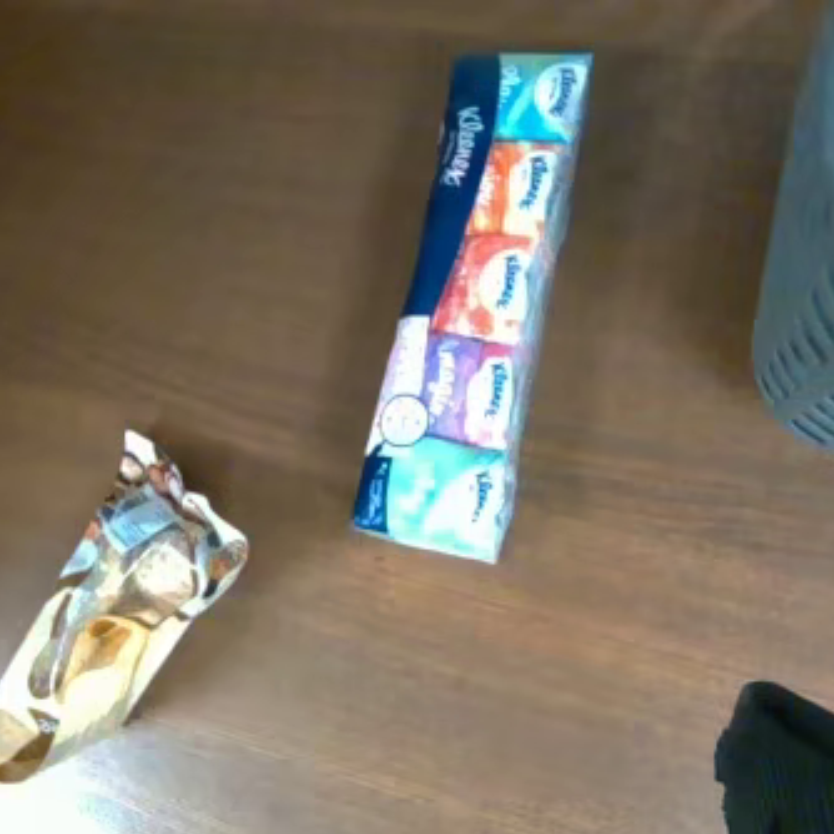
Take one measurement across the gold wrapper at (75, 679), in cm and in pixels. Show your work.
Physical span ≈ 18.0 cm
Opposite edges: (14, 781), (189, 492)
Span in the image = √((189 − 14)² + (781 − 492)²) = 338 px
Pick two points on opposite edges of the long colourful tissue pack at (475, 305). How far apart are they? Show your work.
Physical span ≈ 26.5 cm
Opposite edges: (425, 548), (528, 57)
Span in the image = √((528 − 425)² + (548 − 57)²) = 502 px
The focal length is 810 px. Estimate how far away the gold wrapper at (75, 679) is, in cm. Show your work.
Depth = focal length × physical span ÷ span in the image = 810 × 18.0 ÷ 338 = 43.1 cm
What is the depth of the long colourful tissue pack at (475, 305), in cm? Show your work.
Depth = focal length × physical span ÷ span in the image = 810 × 26.5 ÷ 502 = 42.8 cm
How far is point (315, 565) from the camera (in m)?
0.468
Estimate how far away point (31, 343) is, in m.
0.545
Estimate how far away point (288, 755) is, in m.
0.452
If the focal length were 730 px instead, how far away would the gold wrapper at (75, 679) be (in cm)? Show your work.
Depth = focal length × physical span ÷ span in the image = 730 × 18.0 ÷ 338 = 38.9 cm
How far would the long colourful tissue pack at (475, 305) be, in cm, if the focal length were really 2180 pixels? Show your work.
Depth = focal length × physical span ÷ span in the image = 2180 × 26.5 ÷ 502 = 115.1 cm
